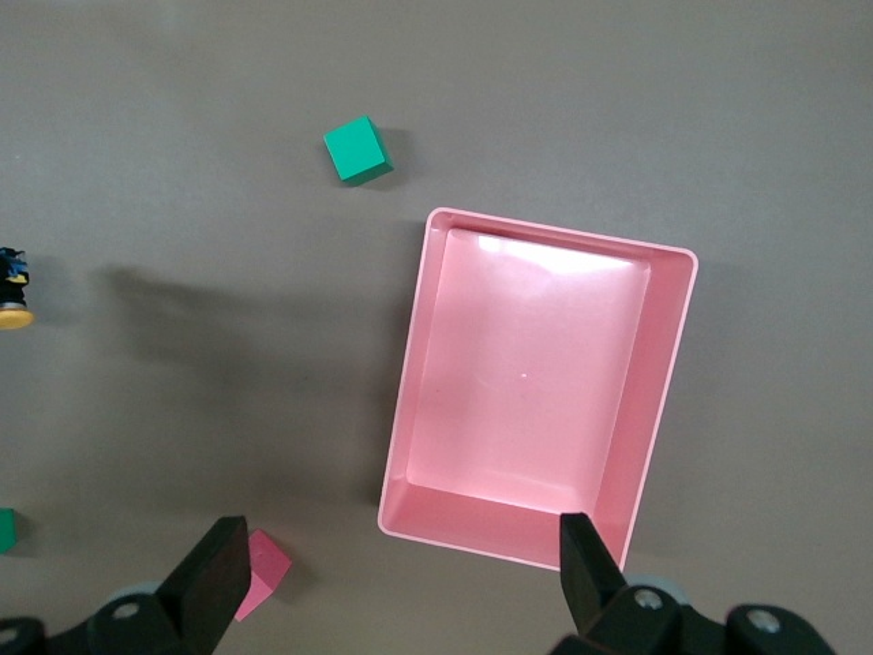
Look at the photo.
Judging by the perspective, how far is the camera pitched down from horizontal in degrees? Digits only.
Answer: 80
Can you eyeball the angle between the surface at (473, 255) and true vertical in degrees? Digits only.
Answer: 89
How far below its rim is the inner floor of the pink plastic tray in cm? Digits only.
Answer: 9.3
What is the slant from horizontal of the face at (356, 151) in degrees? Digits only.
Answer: 4
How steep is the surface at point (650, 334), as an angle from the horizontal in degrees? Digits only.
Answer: 86
